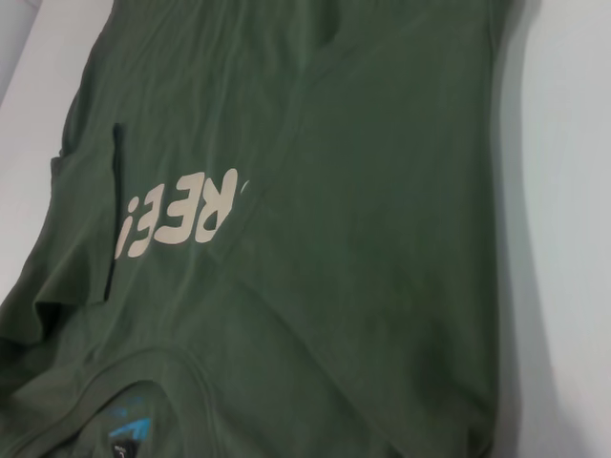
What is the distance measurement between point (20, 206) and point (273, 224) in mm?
444

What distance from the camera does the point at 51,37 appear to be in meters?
0.841

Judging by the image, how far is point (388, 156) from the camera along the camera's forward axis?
0.280 meters

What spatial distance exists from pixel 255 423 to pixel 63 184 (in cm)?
37.3

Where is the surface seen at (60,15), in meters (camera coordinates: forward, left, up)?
(0.849, 0.364, 0.314)

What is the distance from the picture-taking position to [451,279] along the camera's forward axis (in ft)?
0.767

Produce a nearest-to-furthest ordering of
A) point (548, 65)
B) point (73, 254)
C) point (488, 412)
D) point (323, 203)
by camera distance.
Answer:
point (488, 412) → point (548, 65) → point (323, 203) → point (73, 254)

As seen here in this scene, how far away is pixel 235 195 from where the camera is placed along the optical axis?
36.0cm

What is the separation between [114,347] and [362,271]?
0.678 ft

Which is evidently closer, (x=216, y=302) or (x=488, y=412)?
(x=488, y=412)

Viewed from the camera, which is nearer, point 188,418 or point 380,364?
point 380,364

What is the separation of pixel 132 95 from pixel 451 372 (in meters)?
0.423

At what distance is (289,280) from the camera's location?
0.294 meters

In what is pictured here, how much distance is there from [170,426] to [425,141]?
0.656 feet

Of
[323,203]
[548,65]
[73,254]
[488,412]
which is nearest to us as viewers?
[488,412]

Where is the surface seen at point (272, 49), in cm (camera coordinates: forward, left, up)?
(39.7, 2.6, 12.5)

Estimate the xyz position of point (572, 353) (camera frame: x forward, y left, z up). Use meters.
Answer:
(0.201, -0.090, -0.042)

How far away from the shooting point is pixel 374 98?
303 mm

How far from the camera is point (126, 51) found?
1.942 ft

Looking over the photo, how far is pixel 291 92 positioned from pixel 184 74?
0.506 feet

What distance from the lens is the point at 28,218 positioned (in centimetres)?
61.8

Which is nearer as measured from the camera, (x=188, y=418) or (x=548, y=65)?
(x=548, y=65)

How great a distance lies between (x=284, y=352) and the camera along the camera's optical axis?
276 millimetres
